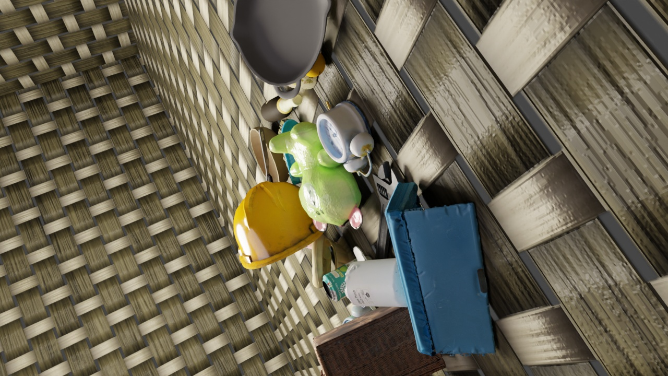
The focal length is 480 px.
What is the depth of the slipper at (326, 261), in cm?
103.4
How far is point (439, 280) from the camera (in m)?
0.593
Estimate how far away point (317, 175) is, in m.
0.776
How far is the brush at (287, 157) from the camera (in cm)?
95.4
